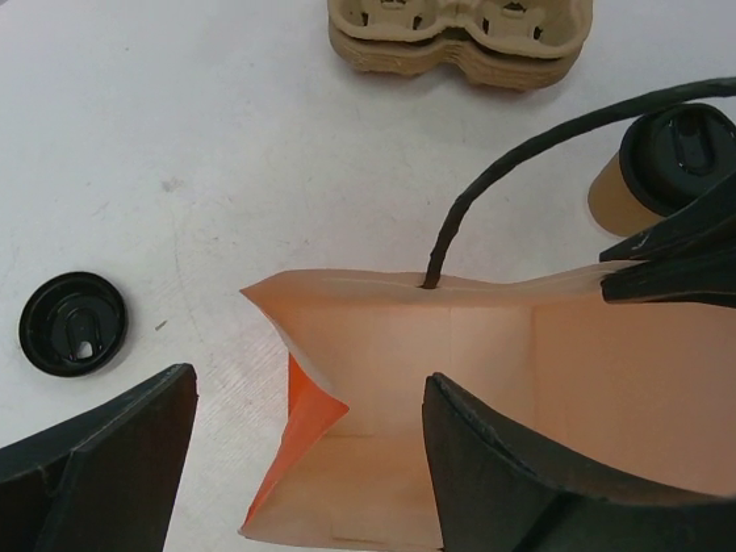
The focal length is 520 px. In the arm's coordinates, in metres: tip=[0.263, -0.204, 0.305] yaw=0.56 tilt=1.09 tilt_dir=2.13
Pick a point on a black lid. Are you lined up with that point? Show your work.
Black lid: pixel (74, 321)
Where the gripper would land if it went straight down: (319, 411)
Error right in the picture ≈ -0.212 m
Error up in the picture ≈ 0.073 m
Picture right, in the arm's axes = (cos(yaw), sin(yaw)) = (cos(0.56), sin(0.56)) = (0.847, 0.531)
Picture up, in the arm's axes = (-sin(yaw), cos(yaw)) = (-0.531, 0.847)
Move = error right × picture right + error up × picture up = -0.212 × (0.847, 0.531) + 0.073 × (-0.531, 0.847) = (-0.218, -0.051) m
New position = tip + move = (0.263, -0.204) + (-0.218, -0.051) = (0.045, -0.255) m
Length of the move = √((-0.218)² + (-0.051)²) = 0.224 m
Lined up (within 0.02 m)? 0.224 ≥ 0.02, so no
